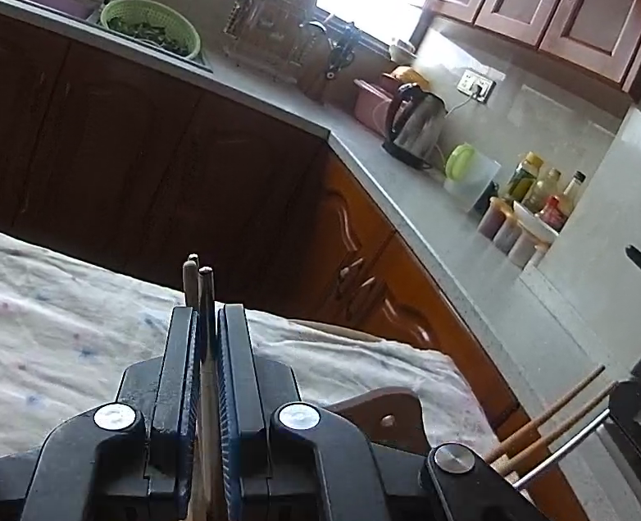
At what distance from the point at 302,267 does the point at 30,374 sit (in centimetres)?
97.7

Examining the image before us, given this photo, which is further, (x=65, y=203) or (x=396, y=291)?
(x=65, y=203)

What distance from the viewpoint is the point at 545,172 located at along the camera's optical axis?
4.339 ft

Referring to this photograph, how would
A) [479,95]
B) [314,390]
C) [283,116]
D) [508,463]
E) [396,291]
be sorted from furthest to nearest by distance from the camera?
[479,95]
[283,116]
[396,291]
[314,390]
[508,463]

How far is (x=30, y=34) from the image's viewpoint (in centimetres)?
95.7

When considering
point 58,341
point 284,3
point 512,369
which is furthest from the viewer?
point 284,3

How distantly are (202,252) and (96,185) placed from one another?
361 mm

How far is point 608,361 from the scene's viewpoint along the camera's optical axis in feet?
2.743

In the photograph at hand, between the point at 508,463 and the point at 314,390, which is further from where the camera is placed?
the point at 314,390

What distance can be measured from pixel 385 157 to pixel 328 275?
442mm

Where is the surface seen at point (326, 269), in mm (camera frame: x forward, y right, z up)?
(1180, 15, -21)

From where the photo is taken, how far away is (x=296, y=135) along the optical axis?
1.309m

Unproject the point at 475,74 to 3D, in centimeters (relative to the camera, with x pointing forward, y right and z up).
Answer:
(170.5, 59.0, 64.4)

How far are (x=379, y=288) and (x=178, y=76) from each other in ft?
2.262

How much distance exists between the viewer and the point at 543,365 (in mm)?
719

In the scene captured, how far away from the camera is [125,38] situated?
1.122 m

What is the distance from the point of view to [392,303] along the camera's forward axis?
956 millimetres

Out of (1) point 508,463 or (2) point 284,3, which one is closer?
(1) point 508,463

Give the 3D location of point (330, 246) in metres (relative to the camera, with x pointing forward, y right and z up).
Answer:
(1.190, 0.024, 0.032)

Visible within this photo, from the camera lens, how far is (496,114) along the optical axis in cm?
157.6

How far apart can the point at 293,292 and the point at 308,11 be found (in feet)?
3.050

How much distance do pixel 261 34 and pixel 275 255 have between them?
70.9 centimetres

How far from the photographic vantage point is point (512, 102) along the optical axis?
151.5 cm
